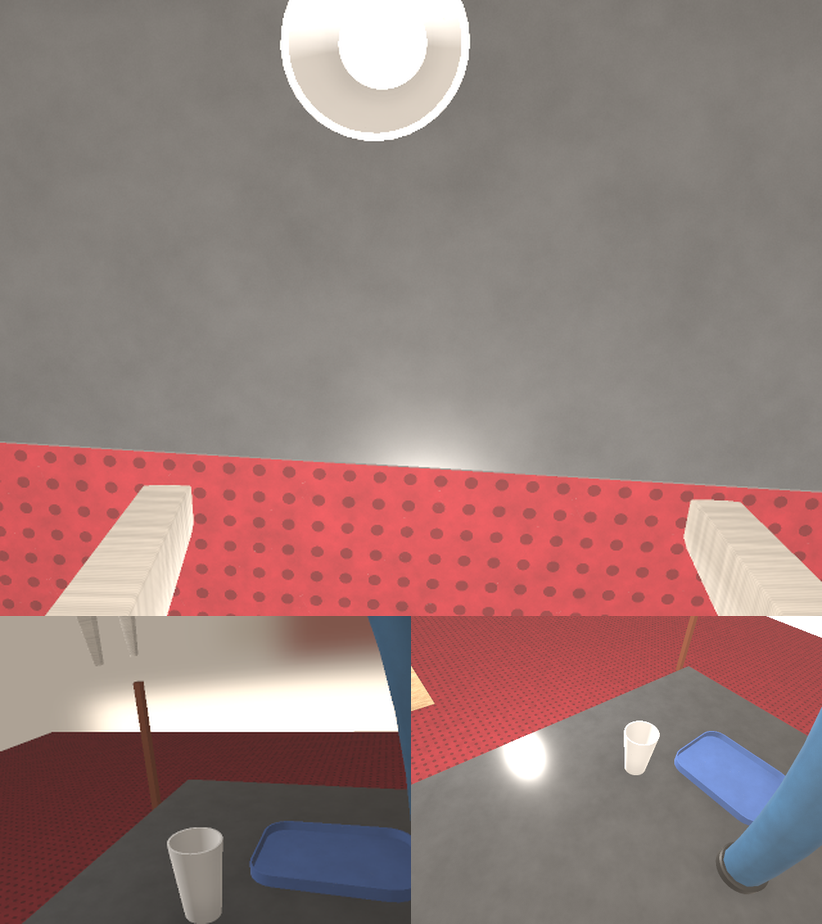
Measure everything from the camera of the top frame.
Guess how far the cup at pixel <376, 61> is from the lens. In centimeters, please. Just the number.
42.7
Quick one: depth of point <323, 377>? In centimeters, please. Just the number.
48.7
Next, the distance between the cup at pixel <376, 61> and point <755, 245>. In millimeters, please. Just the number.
232
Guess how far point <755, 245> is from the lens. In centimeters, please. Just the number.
46.3
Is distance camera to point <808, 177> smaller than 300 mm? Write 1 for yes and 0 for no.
0
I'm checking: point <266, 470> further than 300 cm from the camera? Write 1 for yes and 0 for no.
0
